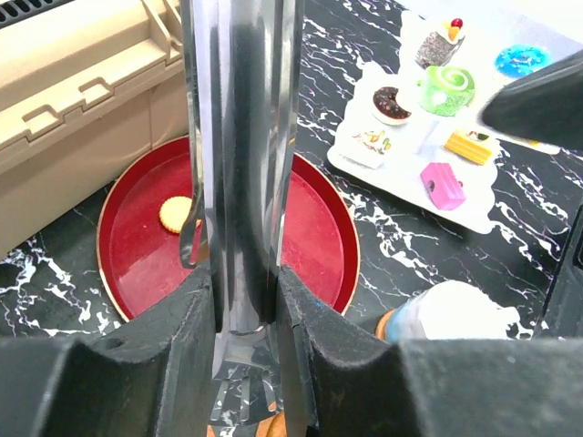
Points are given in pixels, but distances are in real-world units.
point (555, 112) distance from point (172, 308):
5 inches
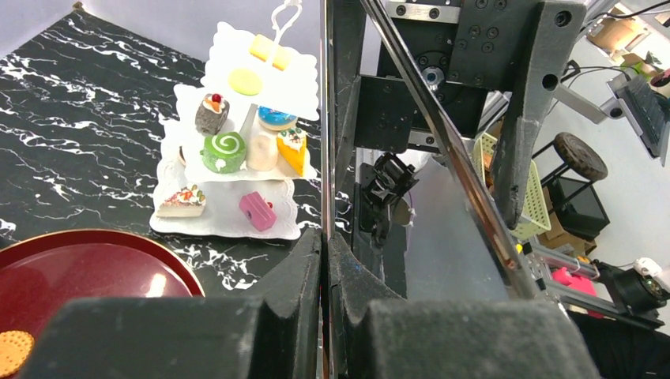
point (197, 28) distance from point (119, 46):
7 inches
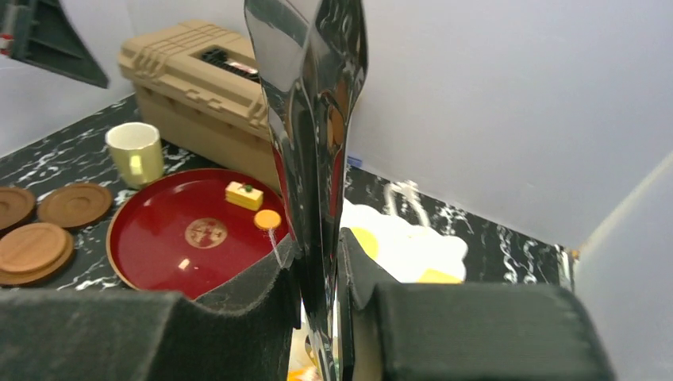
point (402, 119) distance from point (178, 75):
18 inches
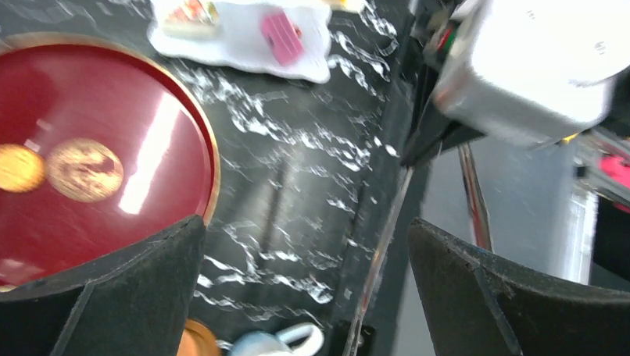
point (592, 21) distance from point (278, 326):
18 inches
